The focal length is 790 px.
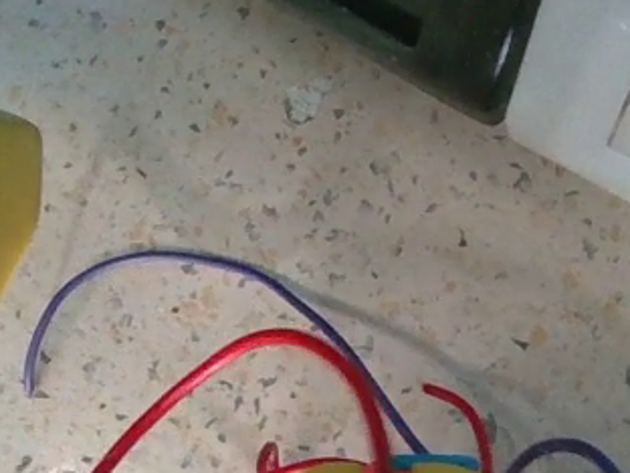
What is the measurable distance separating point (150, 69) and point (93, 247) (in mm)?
40

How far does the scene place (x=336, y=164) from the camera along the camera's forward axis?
0.513 feet

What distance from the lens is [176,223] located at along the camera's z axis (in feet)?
0.546

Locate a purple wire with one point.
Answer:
(162, 255)

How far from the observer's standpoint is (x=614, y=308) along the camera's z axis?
0.135 meters

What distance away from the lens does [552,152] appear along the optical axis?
11.2 centimetres

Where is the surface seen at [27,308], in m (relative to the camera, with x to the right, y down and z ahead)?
(-0.062, 0.015, 0.176)

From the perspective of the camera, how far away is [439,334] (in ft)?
0.474

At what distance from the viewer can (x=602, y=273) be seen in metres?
0.136

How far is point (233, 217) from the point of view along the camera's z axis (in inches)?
6.39

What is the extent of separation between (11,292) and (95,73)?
51mm

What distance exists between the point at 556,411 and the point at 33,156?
0.094 meters

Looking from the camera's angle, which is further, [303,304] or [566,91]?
[303,304]

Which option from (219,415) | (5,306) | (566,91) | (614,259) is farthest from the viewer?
(5,306)

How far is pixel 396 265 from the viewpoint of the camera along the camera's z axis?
149 mm

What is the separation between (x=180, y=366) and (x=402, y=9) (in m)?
0.084

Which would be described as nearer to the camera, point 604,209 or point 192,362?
point 604,209

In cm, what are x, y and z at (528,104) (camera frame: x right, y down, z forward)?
(3.0, -1.9, 10.9)
